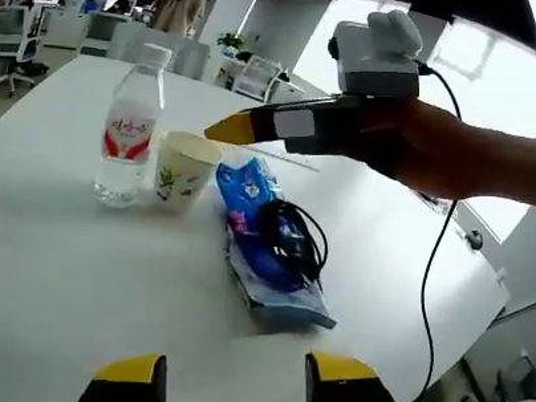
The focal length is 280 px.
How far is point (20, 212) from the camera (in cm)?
22.1
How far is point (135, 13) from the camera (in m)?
2.095
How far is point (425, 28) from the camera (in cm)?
202.4
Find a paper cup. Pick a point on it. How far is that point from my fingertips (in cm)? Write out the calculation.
Where the fingertips would meet: at (231, 341), depth ≈ 12.4 cm
Paper cup: at (177, 170), depth ≈ 28.6 cm
Forward = object depth - fingertip depth = 28.6 - 12.4 = 16.2 cm
Right of the fingertips ≈ -6.0 cm
Down from the fingertips ≈ -11.7 cm
Straight-line distance = √(forward² + right² + down²) = √(16.2² + (-6.0)² + (-11.7)²) = 20.9 cm
